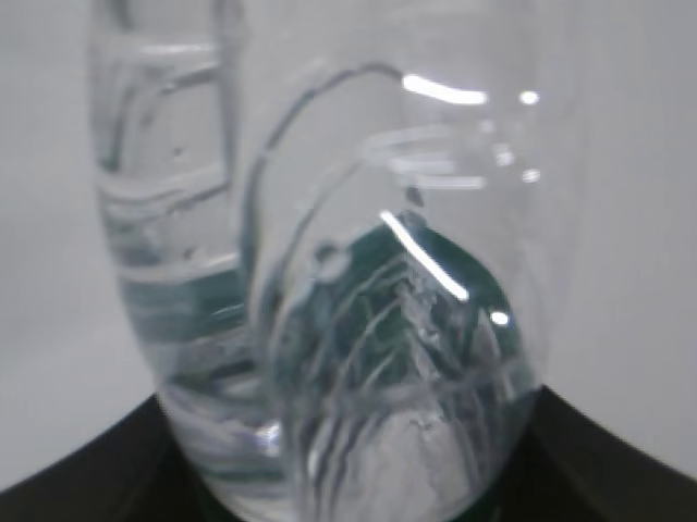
**Question:** Depth to point (x=31, y=157), please.
**Answer:** Around 29.2 centimetres.

**Question:** What distance is there between point (x=645, y=306) and point (x=633, y=275)?
**Answer:** Around 1.9 centimetres.

**Question:** What's the z-distance of point (x=72, y=209) from the camera?
**Answer:** Around 32.2 centimetres.

**Question:** Find the distance between point (x=633, y=275) and the camera.
**Answer:** Around 31.5 centimetres.

